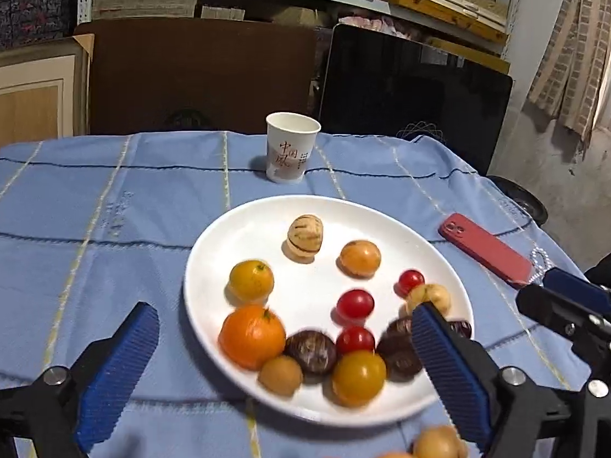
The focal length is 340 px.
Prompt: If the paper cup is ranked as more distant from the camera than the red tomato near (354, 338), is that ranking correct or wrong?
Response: Correct.

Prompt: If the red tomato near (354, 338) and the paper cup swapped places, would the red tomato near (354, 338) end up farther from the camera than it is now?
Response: Yes.

